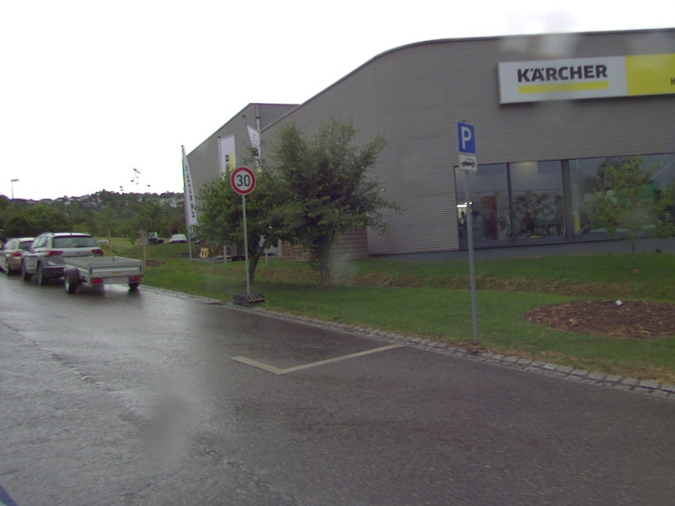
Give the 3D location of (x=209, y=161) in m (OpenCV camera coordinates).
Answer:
(-10.23, -7.18, 42.15)

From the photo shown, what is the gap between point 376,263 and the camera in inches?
761

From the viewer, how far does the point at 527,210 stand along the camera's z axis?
30.0m

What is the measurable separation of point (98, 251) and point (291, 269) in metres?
6.39

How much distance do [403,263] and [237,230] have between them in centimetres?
704

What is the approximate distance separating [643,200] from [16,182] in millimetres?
68069

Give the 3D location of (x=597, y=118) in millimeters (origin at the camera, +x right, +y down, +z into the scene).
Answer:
(9738, -4914, 18121)

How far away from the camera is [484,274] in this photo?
48.5 ft

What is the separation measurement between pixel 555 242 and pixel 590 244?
4.46 feet

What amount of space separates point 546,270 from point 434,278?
349cm

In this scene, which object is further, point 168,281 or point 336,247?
point 168,281

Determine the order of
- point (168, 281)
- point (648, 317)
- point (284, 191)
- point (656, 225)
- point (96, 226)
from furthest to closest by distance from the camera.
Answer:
point (96, 226)
point (168, 281)
point (656, 225)
point (284, 191)
point (648, 317)

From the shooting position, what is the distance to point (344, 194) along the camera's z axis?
1296 centimetres

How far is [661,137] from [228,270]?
1787cm

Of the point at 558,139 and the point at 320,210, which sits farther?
the point at 558,139

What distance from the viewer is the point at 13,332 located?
9.16 metres

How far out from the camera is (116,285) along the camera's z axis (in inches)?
571

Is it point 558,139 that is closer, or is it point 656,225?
point 656,225

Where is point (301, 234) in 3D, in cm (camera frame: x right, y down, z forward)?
(-91, -49, 1360)

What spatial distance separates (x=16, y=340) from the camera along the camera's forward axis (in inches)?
334

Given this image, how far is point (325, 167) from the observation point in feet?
41.5

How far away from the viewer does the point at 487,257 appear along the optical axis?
1847 cm

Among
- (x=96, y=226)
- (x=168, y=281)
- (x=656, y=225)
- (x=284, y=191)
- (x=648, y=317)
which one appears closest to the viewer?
(x=648, y=317)
